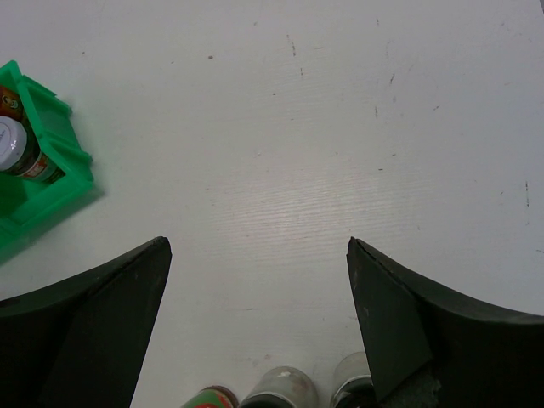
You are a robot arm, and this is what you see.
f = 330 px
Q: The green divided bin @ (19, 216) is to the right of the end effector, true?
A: No
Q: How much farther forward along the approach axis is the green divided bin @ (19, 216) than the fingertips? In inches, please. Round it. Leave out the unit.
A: 7
